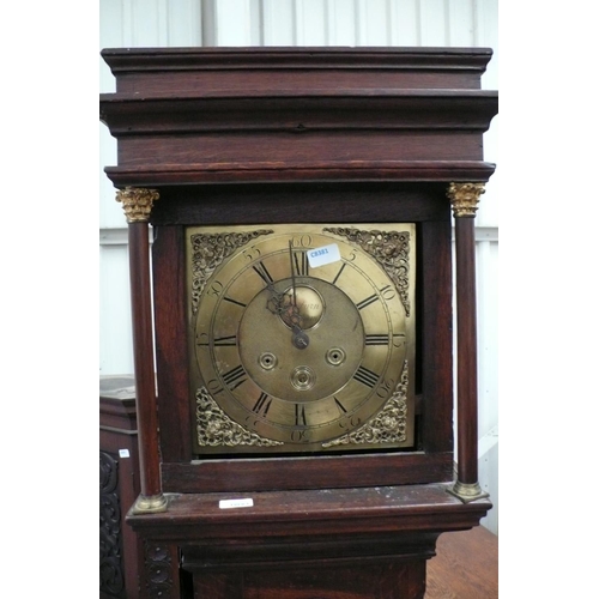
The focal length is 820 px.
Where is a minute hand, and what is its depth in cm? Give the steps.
Pixel: (295, 310)
Opposite edges: (289, 241), (300, 349)
Apparent size = √((300 - 289)² + (349 - 241)²) = 109 px
True size ≈ 14.7 cm
Depth = focal length · true size / apparent size = 820 · 14.7 / 109 = 110.6 cm
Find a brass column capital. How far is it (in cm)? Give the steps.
Pixel: (137, 203)
Opposite edges: (116, 193), (151, 210)
Apparent size = √((151 - 116)² + (210 - 193)²) = 39 px
True size ≈ 5.0 cm
Depth = focal length · true size / apparent size = 820 · 5.0 / 39 = 105.1 cm
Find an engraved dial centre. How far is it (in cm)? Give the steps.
Pixel: (312, 358)
Opposite edges: (243, 367), (361, 319)
Apparent size = √((361 - 243)² + (367 - 319)²) = 127 px
True size ≈ 17.3 cm
Depth = focal length · true size / apparent size = 820 · 17.3 / 127 = 111.7 cm
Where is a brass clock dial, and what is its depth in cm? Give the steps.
Pixel: (302, 337)
Opposite edges: (261, 452), (343, 227)
Apparent size = √((343 - 261)² + (452 - 227)²) = 239 px
True size ≈ 32.7 cm
Depth = focal length · true size / apparent size = 820 · 32.7 / 239 = 112.2 cm
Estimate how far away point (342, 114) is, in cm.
105.9
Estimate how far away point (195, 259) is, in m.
1.110
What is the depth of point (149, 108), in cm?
104.5
